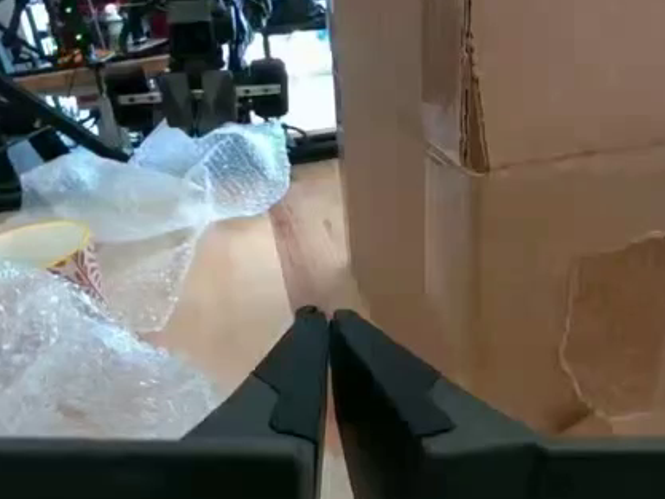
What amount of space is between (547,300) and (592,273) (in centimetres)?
1.8

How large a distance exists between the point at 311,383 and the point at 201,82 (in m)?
0.510

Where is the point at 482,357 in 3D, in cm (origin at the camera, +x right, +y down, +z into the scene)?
(5.7, 4.2, 20.2)

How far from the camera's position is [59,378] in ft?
0.677

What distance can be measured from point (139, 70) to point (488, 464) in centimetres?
55.4

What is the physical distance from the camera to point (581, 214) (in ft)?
0.600

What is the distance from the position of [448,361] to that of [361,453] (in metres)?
0.150

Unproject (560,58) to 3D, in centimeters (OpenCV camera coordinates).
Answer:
(7.0, -5.9, 16.4)

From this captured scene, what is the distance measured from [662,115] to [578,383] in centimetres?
10.5

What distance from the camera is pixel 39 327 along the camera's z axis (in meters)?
0.217

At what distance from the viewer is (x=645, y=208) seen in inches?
7.29

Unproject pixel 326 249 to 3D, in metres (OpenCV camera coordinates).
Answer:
(-0.008, 0.000, 0.522)

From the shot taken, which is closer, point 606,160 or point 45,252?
point 606,160

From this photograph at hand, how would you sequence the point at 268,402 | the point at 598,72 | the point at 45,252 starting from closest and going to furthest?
the point at 268,402 → the point at 598,72 → the point at 45,252

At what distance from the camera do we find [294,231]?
0.568 m

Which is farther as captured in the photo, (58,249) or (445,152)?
(58,249)

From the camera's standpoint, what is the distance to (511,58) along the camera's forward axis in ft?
0.532

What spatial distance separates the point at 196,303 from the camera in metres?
0.443

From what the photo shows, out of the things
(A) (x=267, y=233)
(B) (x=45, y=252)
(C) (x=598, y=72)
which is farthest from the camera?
(A) (x=267, y=233)

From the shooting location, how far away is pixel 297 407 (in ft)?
0.210

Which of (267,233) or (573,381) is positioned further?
(267,233)

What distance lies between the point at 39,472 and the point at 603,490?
0.128 feet

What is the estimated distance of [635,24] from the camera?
16.4 cm
